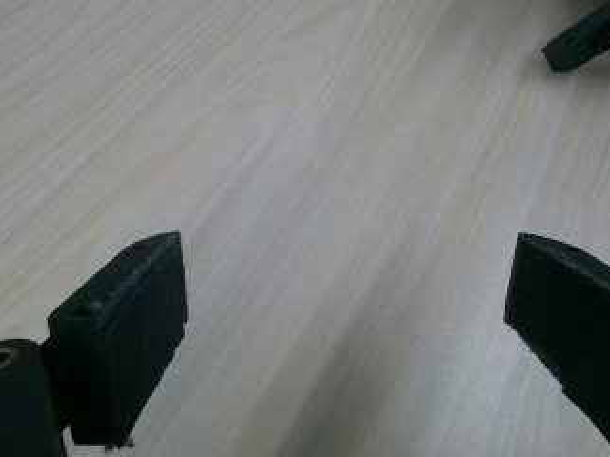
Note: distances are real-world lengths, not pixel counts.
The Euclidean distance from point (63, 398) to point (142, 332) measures 1.5 centimeters.
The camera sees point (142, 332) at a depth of 7.5 centimeters.
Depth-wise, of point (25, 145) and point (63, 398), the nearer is point (63, 398).
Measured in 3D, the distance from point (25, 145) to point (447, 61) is 21.7 centimeters.
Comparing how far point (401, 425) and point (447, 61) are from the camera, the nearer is point (401, 425).
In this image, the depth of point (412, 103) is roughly 20.9 centimeters.
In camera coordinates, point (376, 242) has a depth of 17.2 centimeters.
